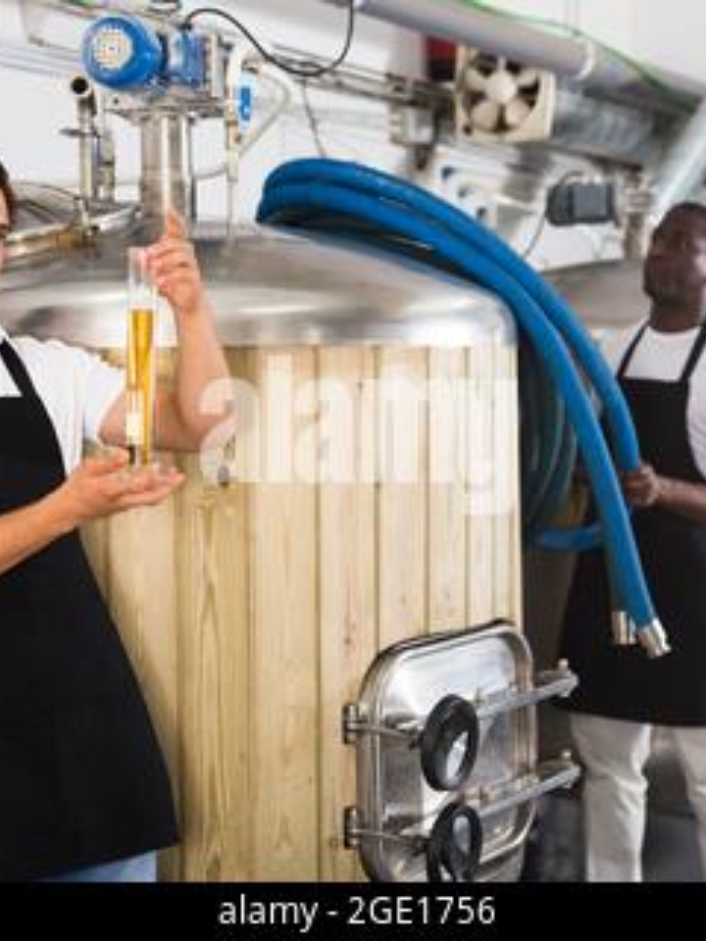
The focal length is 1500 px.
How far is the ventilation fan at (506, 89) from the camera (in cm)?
318.6
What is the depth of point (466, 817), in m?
1.716
